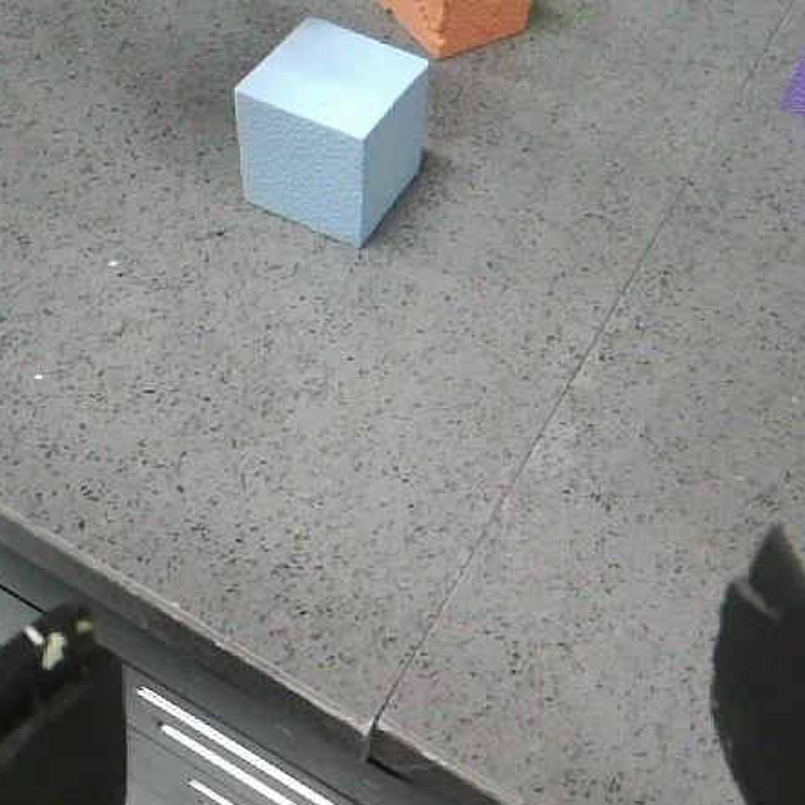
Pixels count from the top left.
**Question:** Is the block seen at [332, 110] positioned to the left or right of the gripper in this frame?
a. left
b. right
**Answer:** a

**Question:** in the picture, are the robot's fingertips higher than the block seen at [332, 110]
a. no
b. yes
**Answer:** a

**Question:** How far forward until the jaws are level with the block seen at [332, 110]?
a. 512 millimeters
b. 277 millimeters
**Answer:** b

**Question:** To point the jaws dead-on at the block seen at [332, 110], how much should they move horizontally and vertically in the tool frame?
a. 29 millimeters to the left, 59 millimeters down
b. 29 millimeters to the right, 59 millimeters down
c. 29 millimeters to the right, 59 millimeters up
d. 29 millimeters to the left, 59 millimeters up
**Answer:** d

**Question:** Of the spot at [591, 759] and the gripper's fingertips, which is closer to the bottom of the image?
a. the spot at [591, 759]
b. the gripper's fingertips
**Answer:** a

